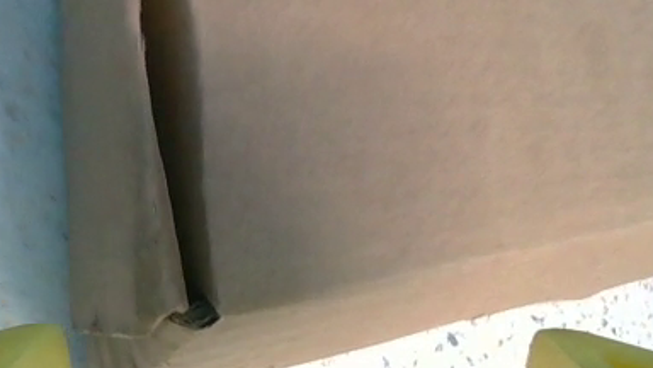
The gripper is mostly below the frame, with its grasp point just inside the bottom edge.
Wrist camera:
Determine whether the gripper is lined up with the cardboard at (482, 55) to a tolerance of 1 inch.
no
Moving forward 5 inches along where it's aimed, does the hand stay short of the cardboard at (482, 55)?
no
